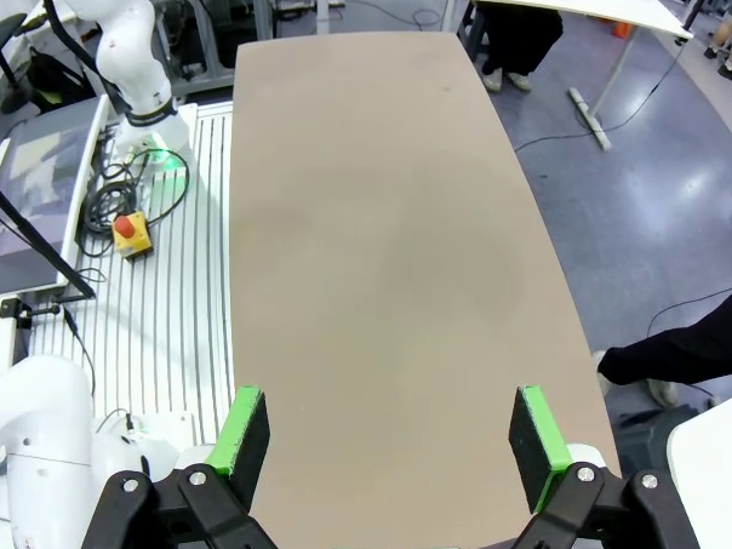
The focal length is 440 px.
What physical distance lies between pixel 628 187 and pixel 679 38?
0.886 m

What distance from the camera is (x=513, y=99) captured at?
231.6 cm

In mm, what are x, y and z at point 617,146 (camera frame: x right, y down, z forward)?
(1465, -762, 2207)

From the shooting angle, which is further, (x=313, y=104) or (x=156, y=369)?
(x=313, y=104)

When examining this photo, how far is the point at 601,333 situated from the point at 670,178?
4.062ft

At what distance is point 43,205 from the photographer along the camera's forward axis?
2.903ft

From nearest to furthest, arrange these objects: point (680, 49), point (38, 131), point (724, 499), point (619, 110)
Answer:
point (724, 499), point (38, 131), point (619, 110), point (680, 49)

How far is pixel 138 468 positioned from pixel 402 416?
40.1cm

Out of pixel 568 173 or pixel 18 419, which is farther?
pixel 568 173

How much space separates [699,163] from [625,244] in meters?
1.129

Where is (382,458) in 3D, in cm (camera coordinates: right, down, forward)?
(2.3, 27.1, 61.0)

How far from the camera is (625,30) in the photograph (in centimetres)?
276.2

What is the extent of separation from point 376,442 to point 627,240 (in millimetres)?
1855

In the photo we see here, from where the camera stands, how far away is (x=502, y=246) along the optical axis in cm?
78.5

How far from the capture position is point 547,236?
803 millimetres

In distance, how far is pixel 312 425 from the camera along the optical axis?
62.7 centimetres

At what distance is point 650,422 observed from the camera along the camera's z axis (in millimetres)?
1122

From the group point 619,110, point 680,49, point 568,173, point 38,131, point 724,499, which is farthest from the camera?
point 680,49

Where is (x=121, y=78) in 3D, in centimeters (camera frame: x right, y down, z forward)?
(-49.1, -39.6, 72.7)

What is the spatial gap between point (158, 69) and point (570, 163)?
2.007 metres

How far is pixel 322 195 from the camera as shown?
817 millimetres

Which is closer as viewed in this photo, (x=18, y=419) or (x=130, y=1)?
(x=18, y=419)

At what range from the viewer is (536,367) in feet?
2.242
